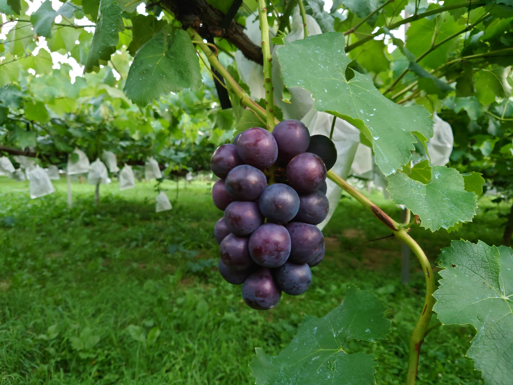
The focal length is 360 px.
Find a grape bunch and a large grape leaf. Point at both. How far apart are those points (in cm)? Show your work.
Grape bunch: pixel (272, 209), depth ≈ 23.2 cm
Large grape leaf: pixel (354, 97), depth ≈ 23.4 cm
Offset across the image ≈ 9.0 cm
Depth offset = 23.4 - 23.2 = 0.2 cm
Distance = sqrt(offset across the image^2 + depth offset^2) = sqrt(9.0^2 + 0.2^2) = 9.0 cm
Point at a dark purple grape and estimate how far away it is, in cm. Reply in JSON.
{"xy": [270, 245], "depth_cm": 23.0}
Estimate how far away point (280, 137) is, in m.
0.246
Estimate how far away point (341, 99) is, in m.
0.227
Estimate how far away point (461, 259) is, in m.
0.237
